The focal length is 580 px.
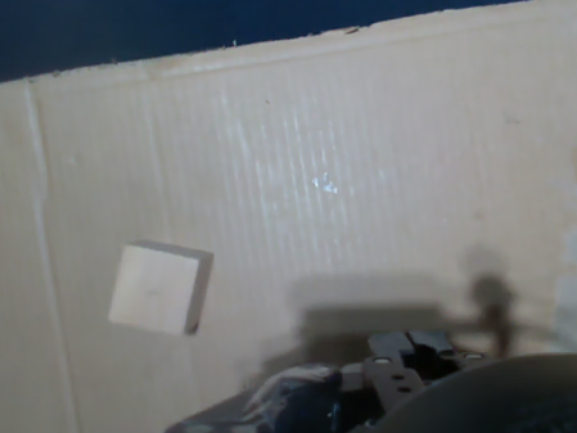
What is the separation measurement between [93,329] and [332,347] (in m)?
0.168

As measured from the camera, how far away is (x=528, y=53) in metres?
0.405

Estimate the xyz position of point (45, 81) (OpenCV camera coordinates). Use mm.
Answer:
(-168, -94, 411)

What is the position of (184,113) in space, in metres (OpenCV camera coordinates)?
(-0.073, -0.072, 0.410)

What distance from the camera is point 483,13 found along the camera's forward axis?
1.332 ft

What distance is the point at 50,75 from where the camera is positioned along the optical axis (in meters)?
0.411

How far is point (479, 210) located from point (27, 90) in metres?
0.326

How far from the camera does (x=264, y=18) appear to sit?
0.409 meters

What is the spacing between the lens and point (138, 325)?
39.3 centimetres

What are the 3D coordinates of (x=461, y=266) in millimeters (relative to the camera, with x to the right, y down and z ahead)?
(122, 35, 406)

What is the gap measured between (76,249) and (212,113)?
13.5 centimetres

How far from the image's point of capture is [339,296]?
40.8cm

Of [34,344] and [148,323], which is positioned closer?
[148,323]

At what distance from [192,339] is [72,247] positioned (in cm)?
10.6

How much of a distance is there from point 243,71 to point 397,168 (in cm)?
12.8

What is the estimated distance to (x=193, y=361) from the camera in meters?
0.412

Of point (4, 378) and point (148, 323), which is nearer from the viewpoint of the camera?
point (148, 323)

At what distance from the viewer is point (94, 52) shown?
0.412 meters

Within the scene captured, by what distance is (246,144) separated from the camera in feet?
1.341

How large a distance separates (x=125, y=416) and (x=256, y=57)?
0.883 ft
